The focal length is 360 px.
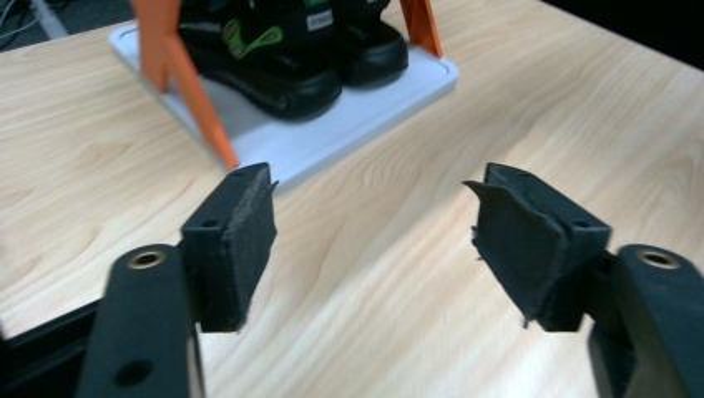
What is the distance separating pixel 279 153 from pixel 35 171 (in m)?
0.168

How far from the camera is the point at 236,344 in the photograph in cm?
19.0

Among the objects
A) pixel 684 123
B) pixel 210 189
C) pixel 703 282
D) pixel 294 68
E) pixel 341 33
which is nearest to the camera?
pixel 703 282

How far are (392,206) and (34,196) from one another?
9.45 inches

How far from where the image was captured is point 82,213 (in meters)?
0.231

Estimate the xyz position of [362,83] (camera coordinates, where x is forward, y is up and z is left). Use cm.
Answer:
(31.7, 10.1, -1.1)

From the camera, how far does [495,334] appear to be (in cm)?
20.6

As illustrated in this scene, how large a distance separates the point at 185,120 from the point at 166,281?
24.5 centimetres

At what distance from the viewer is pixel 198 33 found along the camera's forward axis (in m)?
0.296

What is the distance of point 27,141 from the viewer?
0.863 ft

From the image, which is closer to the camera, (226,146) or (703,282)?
(703,282)

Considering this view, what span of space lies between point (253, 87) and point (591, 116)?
1.048ft

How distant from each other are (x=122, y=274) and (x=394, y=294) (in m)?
0.169

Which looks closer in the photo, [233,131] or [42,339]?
[42,339]

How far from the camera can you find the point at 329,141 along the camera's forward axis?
27.8 centimetres

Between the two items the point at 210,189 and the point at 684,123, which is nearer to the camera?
the point at 210,189

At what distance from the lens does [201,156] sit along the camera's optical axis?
0.883 ft

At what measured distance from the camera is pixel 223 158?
24.7 cm

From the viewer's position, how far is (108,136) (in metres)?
0.273

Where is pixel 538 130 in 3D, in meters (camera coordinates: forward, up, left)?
(0.328, 0.062, -0.173)

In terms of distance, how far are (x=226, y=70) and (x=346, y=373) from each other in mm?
245

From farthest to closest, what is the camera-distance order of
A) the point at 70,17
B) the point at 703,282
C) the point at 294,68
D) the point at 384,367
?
the point at 70,17, the point at 294,68, the point at 384,367, the point at 703,282

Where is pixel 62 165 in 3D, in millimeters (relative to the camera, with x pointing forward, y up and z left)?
(253, 24, 205)
